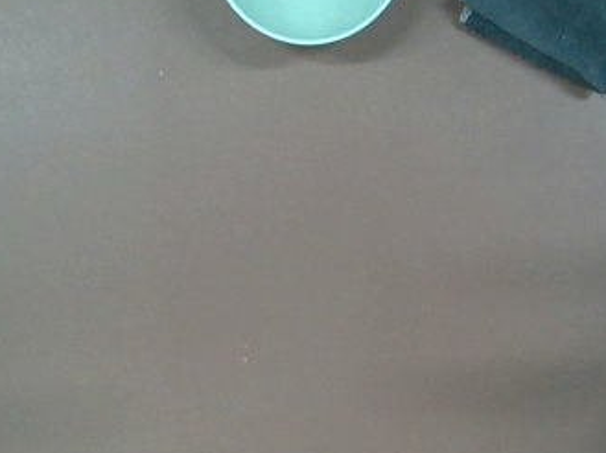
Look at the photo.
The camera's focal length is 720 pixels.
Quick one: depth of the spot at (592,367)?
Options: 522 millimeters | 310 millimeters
522 millimeters
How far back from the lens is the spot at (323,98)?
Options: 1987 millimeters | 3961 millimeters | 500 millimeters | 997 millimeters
500 millimeters
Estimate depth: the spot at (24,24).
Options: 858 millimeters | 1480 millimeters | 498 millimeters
498 millimeters
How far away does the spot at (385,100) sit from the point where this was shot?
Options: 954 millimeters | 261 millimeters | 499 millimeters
499 millimeters
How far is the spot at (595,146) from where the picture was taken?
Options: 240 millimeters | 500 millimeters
500 millimeters
